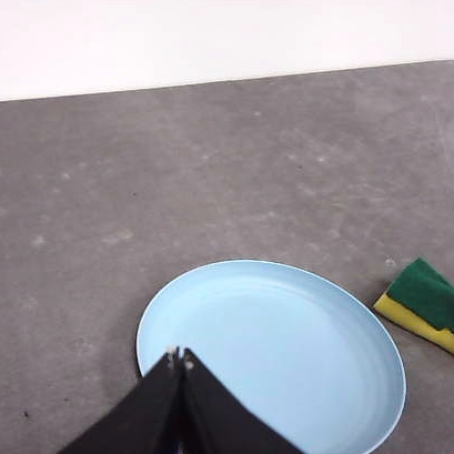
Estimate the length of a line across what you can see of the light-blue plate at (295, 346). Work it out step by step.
True span ≈ 20.3 cm
Edges: (161, 290), (401, 409)
Apparent span = √((401 - 161)² + (409 - 290)²) = 268 px
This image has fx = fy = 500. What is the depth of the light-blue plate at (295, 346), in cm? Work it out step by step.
Distance = focal length · true span / apparent span = 500 · 20.3 / 268 = 37.9 cm
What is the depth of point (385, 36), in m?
0.958
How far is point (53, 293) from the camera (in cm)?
45.3
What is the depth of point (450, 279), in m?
0.512
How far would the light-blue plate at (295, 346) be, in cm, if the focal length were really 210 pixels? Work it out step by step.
Distance = focal length · true span / apparent span = 210 · 20.3 / 268 = 15.9 cm
